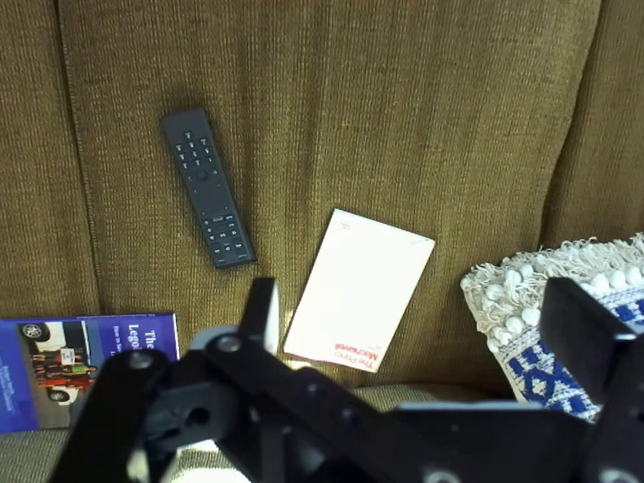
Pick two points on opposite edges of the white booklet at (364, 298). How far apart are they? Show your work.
Physical size ~ 12.6 cm
Edge pixels: (308, 277), (403, 313)
Size in pixels = sqrt((403 - 308)**2 + (313 - 277)**2) = 102 px
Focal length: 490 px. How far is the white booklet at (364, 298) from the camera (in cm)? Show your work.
Depth = focal length * physical size / size in pixels = 490 * 12.6 / 102 = 60.5 cm
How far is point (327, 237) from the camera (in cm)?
55.8
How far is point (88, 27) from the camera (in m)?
0.473
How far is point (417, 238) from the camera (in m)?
0.567
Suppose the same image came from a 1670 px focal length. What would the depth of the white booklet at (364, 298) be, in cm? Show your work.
Depth = focal length * physical size / size in pixels = 1670 * 12.6 / 102 = 206.3 cm
